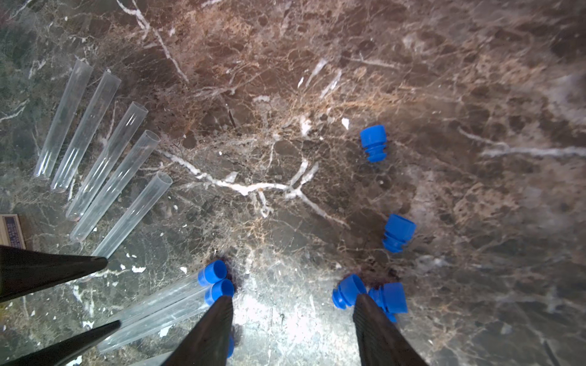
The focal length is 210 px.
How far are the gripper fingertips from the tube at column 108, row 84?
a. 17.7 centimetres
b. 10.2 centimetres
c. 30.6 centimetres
c
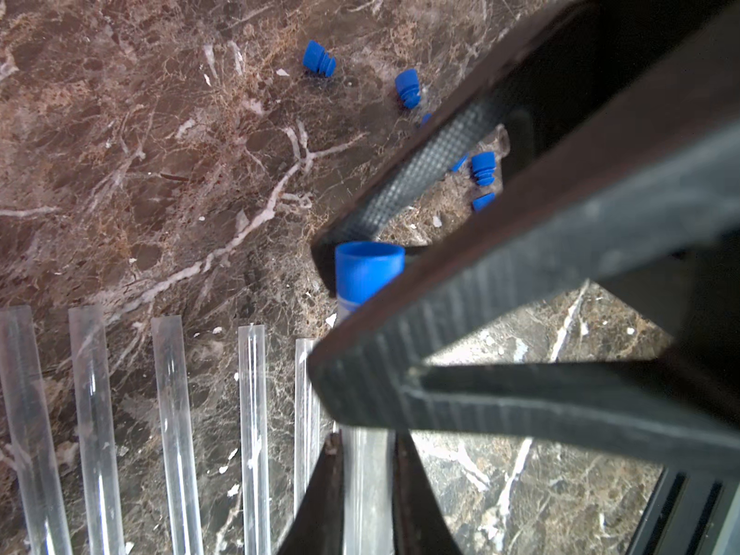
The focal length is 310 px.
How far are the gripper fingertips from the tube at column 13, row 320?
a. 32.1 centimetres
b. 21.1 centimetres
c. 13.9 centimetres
b
